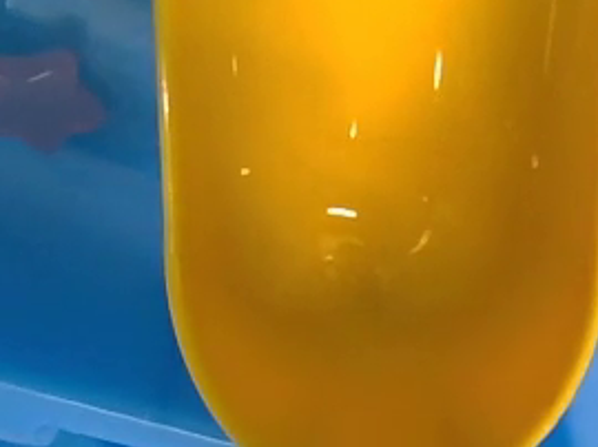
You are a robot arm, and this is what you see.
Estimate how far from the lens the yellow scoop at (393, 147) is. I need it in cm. 11.8 cm
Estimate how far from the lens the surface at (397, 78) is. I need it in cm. 11.8 cm
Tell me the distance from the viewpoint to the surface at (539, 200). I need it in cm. 11.8 cm
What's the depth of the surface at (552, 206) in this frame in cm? 11.8 cm
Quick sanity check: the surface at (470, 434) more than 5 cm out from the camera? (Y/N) Y
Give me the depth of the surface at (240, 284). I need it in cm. 12.1 cm
